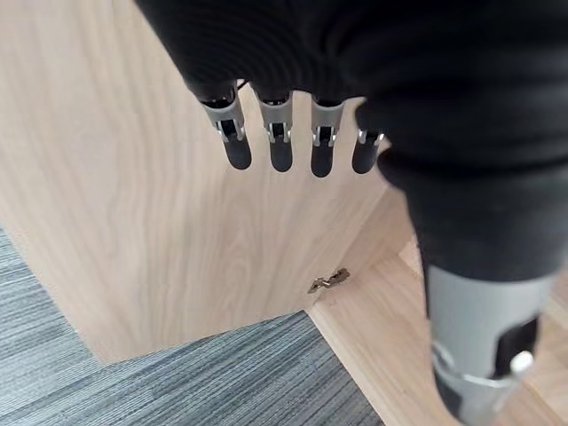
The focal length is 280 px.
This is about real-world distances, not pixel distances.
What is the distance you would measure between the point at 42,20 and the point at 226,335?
17.55 inches

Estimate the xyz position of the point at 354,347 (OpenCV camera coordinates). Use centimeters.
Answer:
(11.3, 20.7, 48.8)

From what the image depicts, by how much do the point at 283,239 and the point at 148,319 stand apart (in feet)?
0.609

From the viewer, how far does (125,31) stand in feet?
0.464

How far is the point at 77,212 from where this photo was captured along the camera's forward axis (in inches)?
7.86

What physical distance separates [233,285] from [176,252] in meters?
0.104

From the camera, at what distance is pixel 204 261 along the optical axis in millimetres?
296

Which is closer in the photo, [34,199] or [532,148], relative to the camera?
[532,148]

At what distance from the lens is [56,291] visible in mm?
241

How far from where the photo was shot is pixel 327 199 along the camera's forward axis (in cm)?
32.1

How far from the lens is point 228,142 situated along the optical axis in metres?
0.145

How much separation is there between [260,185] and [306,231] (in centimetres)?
10.9

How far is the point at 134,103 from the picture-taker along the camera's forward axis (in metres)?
0.166

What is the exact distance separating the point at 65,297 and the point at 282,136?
0.246 m

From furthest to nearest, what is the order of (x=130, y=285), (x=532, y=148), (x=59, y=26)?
1. (x=130, y=285)
2. (x=59, y=26)
3. (x=532, y=148)

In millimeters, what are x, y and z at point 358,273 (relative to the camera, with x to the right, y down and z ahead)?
(133, 88, 545)

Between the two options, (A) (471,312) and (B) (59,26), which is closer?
(A) (471,312)

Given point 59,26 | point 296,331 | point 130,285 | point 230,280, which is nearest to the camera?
point 59,26

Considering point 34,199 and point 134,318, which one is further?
point 134,318

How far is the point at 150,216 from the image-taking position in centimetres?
22.9

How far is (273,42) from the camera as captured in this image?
0.218ft

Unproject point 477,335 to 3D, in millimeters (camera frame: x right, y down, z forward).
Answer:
(44, 25, 65)

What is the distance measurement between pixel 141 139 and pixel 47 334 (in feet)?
1.311
